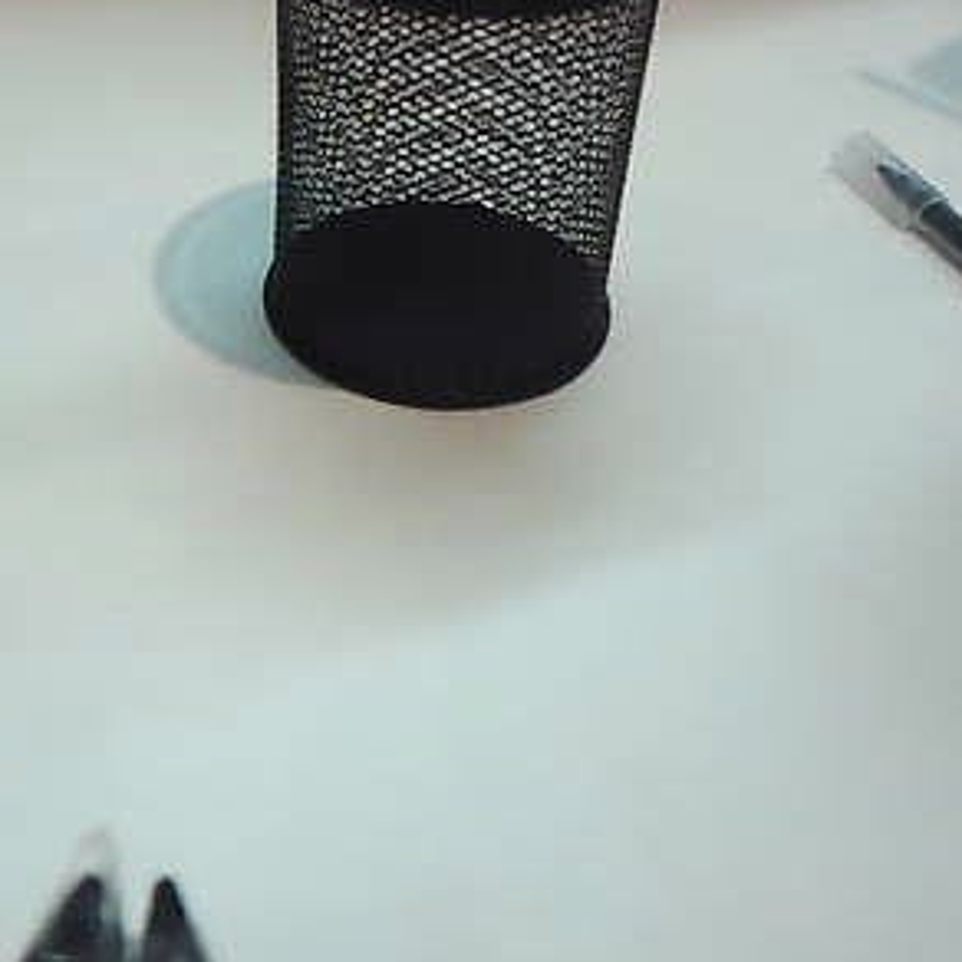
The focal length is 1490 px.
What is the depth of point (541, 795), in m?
0.248
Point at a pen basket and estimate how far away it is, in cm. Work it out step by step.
Pixel: (429, 228)
Edges: (278, 123), (634, 123)
Span in pixels = 634 - 278 = 356 px
Physical span: about 7.4 cm
Distance from the camera = focal length * physical span / span in pixels = 1490 * 7.4 / 356 = 31.0 cm
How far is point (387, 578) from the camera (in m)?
0.287
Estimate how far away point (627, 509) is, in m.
0.303
